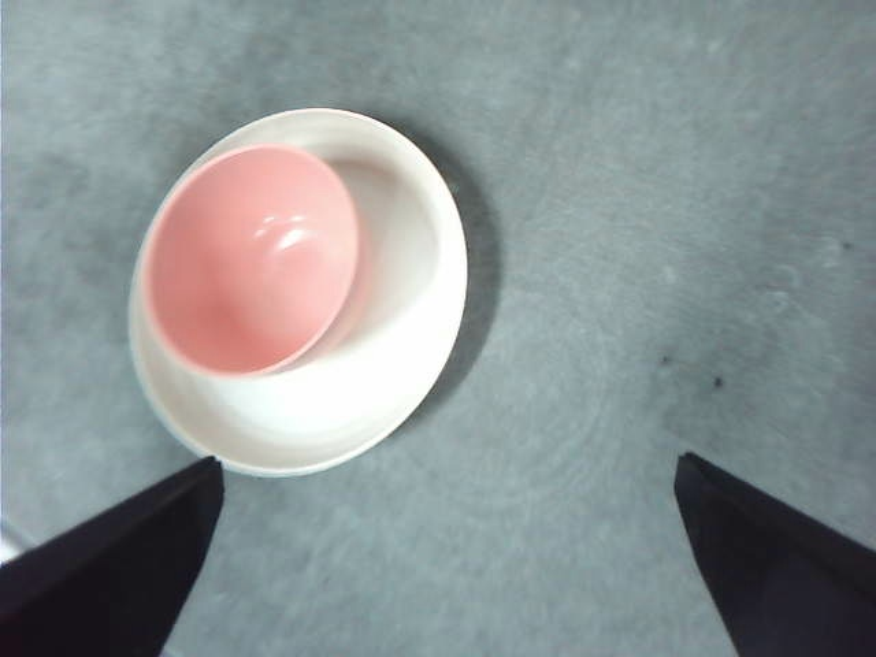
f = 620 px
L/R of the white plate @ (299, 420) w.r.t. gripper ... Left
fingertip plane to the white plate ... 19cm
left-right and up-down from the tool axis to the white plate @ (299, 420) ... 8cm to the left; 10cm down
